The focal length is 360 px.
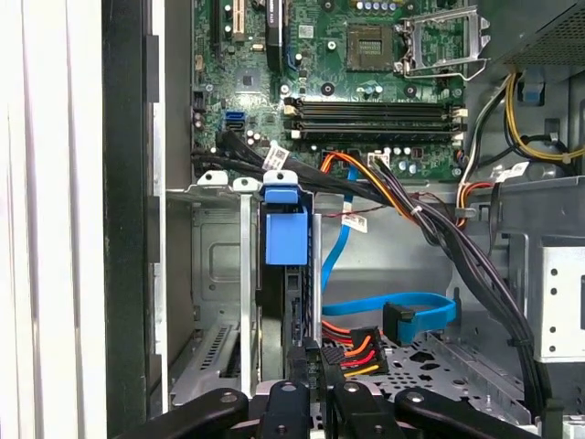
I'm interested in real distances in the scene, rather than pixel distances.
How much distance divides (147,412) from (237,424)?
94 mm

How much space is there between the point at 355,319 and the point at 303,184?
15.5cm

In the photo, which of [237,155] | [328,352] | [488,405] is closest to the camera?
[328,352]

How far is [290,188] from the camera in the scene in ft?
0.607

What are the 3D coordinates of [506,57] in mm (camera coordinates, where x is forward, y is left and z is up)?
(290, -175, 136)

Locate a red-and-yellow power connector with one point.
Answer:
(353, 351)

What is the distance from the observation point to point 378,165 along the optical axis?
29.7cm

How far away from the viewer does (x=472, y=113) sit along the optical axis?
0.340 meters

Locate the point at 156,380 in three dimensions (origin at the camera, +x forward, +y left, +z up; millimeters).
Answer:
(177, 66, -76)

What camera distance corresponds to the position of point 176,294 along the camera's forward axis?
271mm

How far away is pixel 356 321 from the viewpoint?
0.350 meters

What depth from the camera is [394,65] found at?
0.327m

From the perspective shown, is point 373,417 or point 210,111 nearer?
point 373,417

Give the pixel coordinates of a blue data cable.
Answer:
(402, 309)

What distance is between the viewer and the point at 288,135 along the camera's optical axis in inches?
12.77

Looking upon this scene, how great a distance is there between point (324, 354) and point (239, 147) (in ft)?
0.570

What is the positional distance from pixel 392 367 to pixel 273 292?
0.490 ft

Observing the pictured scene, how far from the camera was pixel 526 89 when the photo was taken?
0.342m

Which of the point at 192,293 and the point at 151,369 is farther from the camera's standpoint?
the point at 192,293
